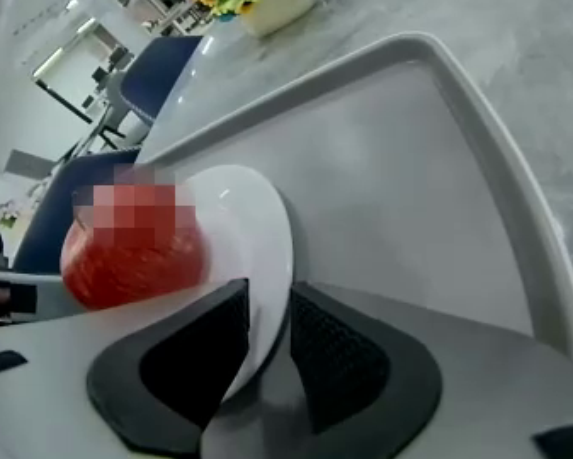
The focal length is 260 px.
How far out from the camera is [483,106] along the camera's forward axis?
0.290ft

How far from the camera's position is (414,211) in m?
0.12

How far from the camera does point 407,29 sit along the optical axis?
6.62 inches

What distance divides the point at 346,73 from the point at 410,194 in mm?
101

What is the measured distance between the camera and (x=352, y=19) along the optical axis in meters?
0.21

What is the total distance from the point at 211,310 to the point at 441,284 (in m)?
0.09

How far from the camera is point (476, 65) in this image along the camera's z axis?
126mm

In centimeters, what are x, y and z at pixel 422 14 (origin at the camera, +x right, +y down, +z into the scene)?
(12.9, -18.2, 16.3)

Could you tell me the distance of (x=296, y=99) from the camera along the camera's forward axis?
17.8cm

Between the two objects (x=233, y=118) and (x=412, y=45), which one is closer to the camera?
(x=412, y=45)

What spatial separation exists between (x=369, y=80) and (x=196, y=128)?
0.758 feet

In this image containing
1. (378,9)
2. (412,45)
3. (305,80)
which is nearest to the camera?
(412,45)

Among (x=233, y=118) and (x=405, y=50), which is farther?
(x=233, y=118)

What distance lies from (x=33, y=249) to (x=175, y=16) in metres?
2.75

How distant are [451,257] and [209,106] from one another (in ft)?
1.05

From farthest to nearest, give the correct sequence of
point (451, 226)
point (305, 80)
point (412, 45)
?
point (305, 80)
point (412, 45)
point (451, 226)

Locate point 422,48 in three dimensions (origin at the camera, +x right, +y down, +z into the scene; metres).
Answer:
(0.087, -0.104, 0.121)

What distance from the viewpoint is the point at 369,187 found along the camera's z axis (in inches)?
5.20

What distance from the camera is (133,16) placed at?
1.75 m

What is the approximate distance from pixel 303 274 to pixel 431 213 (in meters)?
0.07

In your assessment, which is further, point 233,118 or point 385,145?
point 233,118

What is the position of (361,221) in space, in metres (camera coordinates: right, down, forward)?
(0.037, -0.003, 0.129)

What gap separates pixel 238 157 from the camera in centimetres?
20.0
